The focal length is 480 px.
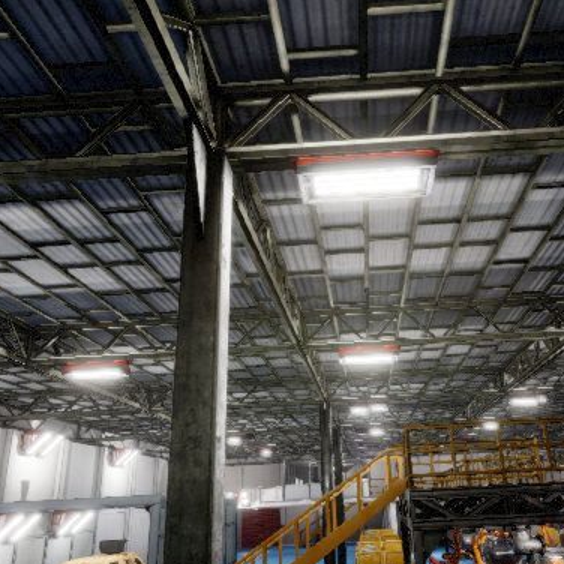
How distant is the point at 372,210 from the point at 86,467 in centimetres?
2729

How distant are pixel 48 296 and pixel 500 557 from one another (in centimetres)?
2355

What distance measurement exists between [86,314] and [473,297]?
34.2 ft

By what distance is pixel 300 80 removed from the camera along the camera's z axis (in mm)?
6595

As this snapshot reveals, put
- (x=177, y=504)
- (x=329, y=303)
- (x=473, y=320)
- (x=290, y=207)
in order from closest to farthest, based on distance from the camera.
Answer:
(x=177, y=504) → (x=290, y=207) → (x=329, y=303) → (x=473, y=320)

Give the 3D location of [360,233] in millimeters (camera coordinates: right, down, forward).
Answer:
(1637, -936, 9818)

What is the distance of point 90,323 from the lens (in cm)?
1445

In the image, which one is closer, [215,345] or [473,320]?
[215,345]

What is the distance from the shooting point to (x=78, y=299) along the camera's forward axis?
42.7 feet

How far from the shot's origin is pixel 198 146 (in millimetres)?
5796

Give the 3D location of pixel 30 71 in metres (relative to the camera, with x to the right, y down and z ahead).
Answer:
(-2.93, -2.44, 6.79)

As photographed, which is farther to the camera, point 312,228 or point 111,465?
point 111,465

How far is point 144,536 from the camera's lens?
35.0 metres

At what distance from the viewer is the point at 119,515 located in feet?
105

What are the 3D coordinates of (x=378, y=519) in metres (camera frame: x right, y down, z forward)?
(9.51, 23.53, 43.71)

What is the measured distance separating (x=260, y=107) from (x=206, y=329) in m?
3.44

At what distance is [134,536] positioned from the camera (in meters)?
33.6

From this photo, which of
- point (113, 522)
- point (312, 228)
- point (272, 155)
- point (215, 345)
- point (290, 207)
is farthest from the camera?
point (113, 522)

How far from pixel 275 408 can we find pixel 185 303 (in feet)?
73.8

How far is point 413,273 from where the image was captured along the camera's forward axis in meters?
11.4

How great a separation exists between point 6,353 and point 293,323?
25.2 ft

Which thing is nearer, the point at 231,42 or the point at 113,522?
the point at 231,42

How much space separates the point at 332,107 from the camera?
6971 mm
